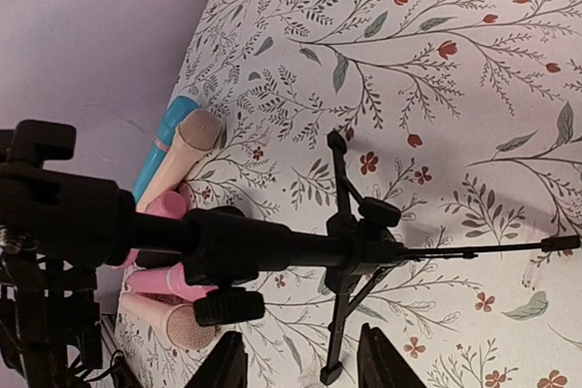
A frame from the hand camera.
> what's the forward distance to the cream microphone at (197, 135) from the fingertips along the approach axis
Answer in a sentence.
In the gripper's forward direction, the gap from the tips to the cream microphone at (197, 135) measures 281 mm.
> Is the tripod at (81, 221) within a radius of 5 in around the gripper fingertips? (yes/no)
yes
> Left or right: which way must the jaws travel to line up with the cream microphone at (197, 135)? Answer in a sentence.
From the hand's current position, the cream microphone at (197, 135) is to the left.
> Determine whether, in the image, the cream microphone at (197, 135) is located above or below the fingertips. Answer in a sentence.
The cream microphone at (197, 135) appears above the fingertips in the image.
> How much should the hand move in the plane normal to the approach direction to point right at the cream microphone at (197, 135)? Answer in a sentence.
To center the cream microphone at (197, 135) on the tool axis, the gripper moves 109 mm to the left and 31 mm down.
